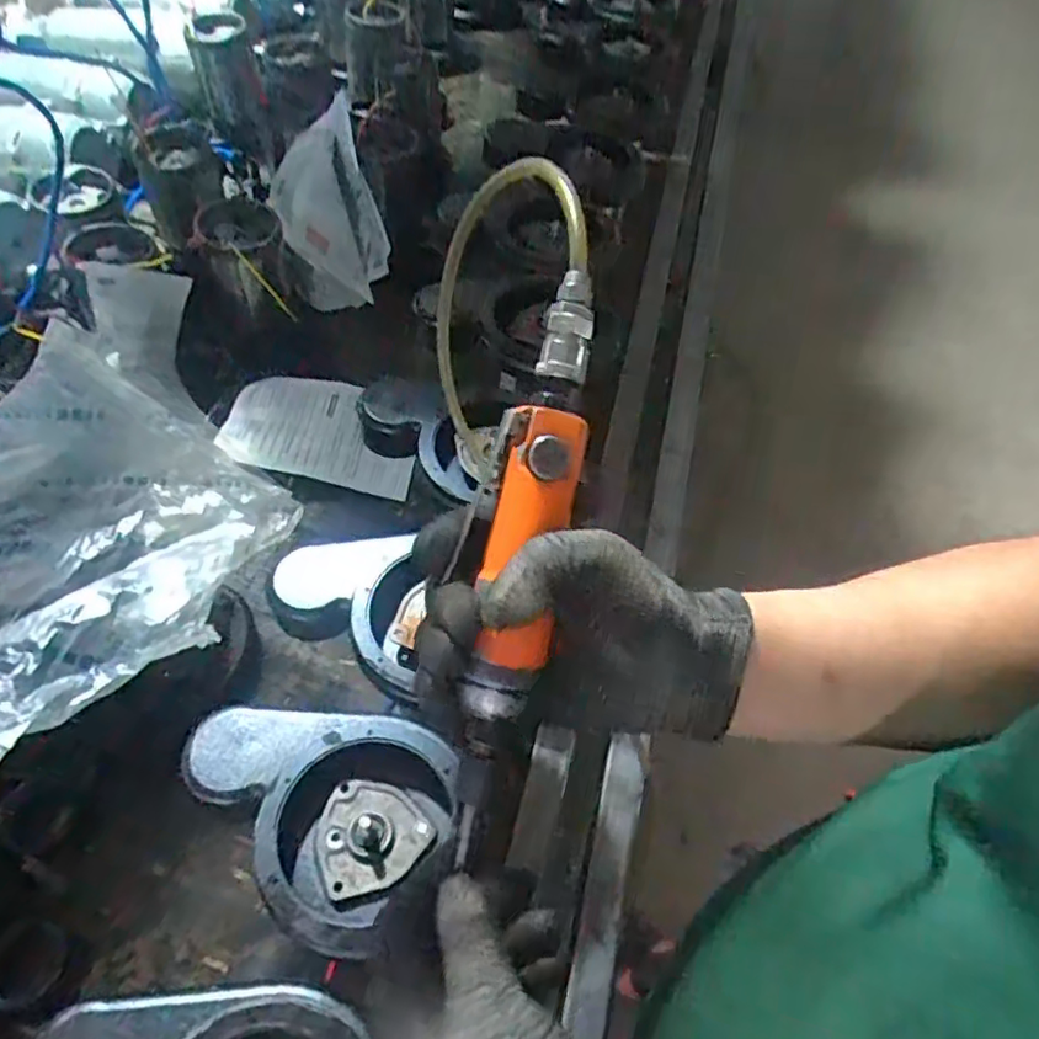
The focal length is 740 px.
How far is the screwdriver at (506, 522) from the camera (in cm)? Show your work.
Edges: (567, 273), (457, 868)
Actual size across the line of sight ≈ 26.7 cm
Apparent size = √((567 − 457)² + (868 − 273)²) = 605 px
Depth = focal length × actual size ÷ apparent size = 740 × 26.7 ÷ 605 = 32.7 cm
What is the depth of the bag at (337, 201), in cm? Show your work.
Edges: (318, 118), (372, 303)
Actual size across the line of sight ≈ 24.6 cm
Apparent size = √((372 − 318)² + (303 − 118)²) = 193 px
Depth = focal length × actual size ÷ apparent size = 740 × 24.6 ÷ 193 = 94.3 cm
